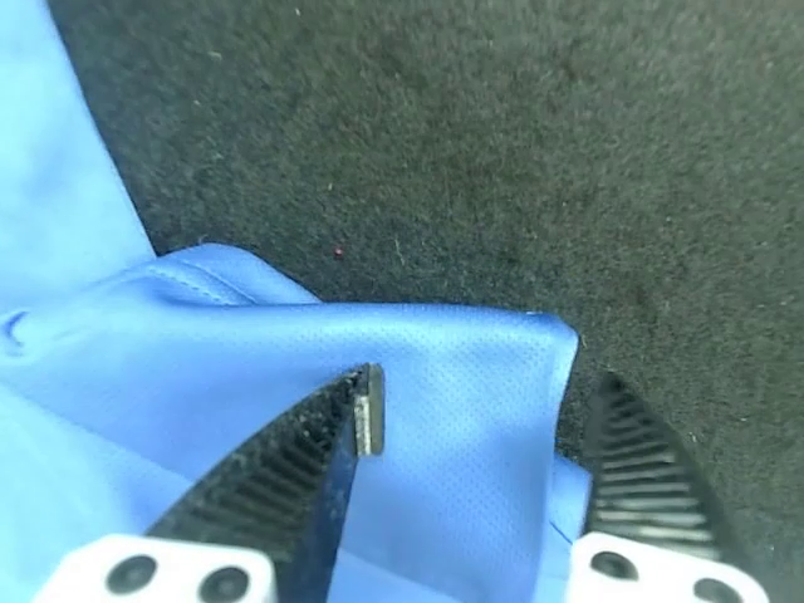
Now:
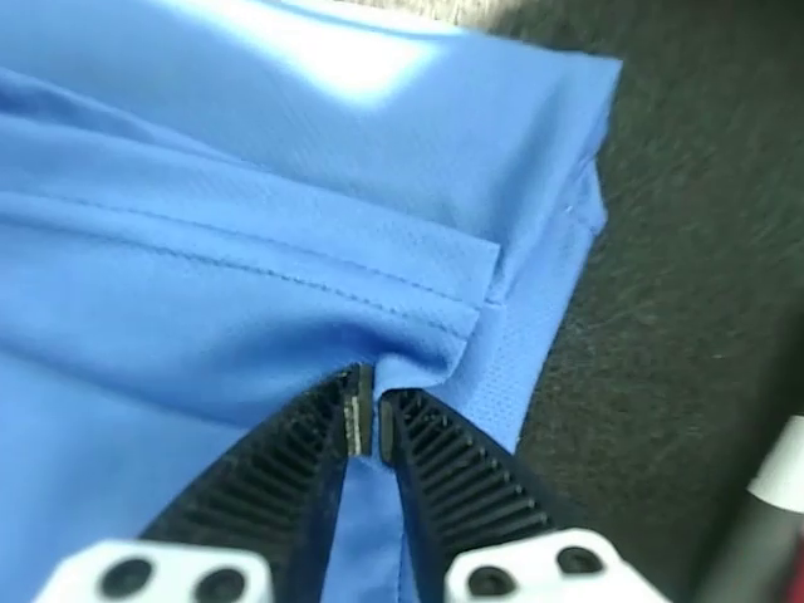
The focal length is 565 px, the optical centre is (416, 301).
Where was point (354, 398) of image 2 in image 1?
moved
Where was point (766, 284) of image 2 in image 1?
out of view
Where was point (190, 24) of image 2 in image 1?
out of view
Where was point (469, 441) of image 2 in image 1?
on the gripper
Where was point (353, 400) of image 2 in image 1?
moved
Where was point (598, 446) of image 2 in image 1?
out of view
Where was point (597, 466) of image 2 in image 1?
out of view
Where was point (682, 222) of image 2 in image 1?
out of view
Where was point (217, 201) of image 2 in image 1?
out of view
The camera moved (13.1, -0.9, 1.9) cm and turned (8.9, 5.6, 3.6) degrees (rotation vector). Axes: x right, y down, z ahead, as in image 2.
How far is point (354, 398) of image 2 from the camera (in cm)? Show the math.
Same point in image 1: it moved, so can't triangulate
Depth ≈ 12.1 cm
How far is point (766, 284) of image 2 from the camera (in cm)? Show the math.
Same point in image 1: out of view, so can't triangulate
Depth ≈ 13.8 cm
